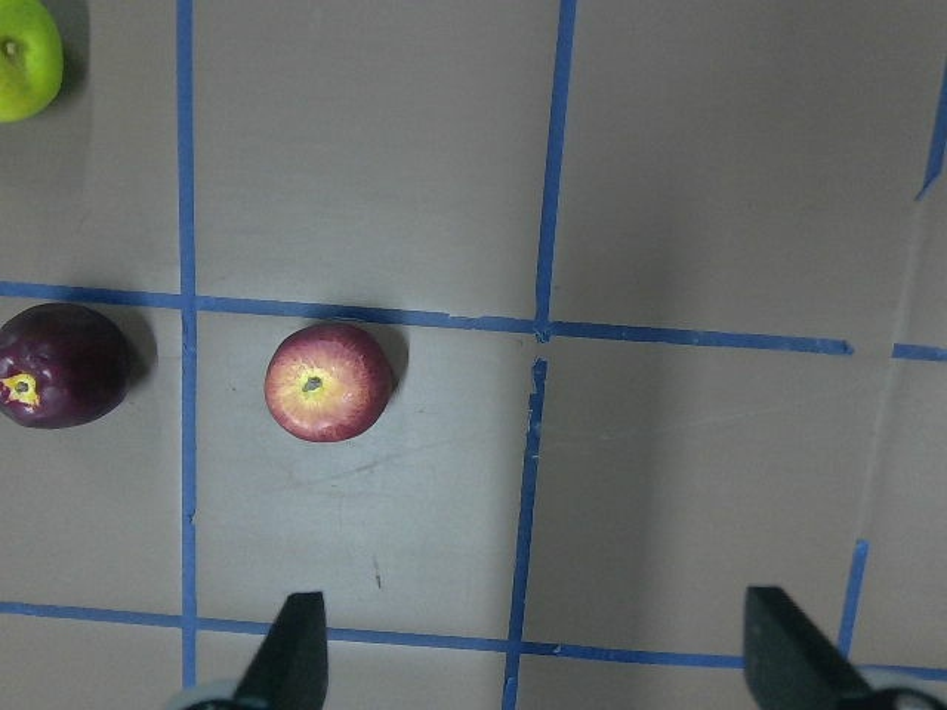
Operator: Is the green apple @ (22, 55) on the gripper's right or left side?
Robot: left
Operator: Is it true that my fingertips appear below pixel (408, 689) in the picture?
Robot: no
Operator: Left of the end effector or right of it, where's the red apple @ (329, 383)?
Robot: left
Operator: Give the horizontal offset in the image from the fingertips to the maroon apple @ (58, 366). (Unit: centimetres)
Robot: left: 26.0cm
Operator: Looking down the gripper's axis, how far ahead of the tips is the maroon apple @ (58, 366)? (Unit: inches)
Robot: 9.6in
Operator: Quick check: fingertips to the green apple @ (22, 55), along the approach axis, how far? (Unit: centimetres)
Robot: 25.6cm
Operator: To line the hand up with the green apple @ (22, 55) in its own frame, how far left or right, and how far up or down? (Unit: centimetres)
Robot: left: 27.7cm, up: 20.4cm
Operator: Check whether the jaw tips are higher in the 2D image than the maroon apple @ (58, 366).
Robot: no
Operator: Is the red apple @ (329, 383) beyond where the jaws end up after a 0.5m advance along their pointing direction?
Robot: no
